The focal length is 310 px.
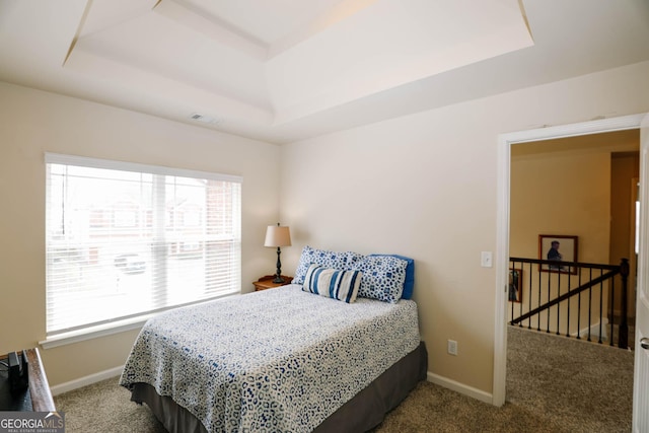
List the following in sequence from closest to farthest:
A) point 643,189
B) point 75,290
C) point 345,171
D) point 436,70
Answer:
point 643,189, point 436,70, point 75,290, point 345,171

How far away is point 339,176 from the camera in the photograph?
11.4 ft

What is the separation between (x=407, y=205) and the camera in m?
2.94

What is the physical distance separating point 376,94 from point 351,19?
1.88 feet

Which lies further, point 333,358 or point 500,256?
point 500,256

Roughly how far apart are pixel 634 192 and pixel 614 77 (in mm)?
3856

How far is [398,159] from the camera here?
3.00 metres

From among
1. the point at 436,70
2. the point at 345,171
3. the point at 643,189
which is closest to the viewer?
the point at 643,189

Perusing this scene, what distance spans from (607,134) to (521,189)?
4.72 ft

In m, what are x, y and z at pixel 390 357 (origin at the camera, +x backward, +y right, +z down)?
(-2.34, 0.50, 1.07)

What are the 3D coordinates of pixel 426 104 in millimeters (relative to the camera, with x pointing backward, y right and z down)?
(-2664, 881, -965)

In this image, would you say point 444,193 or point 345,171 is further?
point 345,171

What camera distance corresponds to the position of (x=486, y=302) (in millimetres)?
2484

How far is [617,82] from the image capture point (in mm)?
1976

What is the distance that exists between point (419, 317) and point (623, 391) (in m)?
1.72

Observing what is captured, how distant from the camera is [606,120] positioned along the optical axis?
1974mm

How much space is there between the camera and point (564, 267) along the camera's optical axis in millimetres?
4480

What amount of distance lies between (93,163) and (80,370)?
1741 millimetres

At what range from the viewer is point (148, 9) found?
194 cm

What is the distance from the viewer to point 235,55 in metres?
2.42

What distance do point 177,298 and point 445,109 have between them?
3.19 m

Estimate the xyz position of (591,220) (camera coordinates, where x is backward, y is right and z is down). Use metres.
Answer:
(-4.40, 3.82, 0.06)

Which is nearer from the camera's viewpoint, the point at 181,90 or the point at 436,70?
the point at 436,70
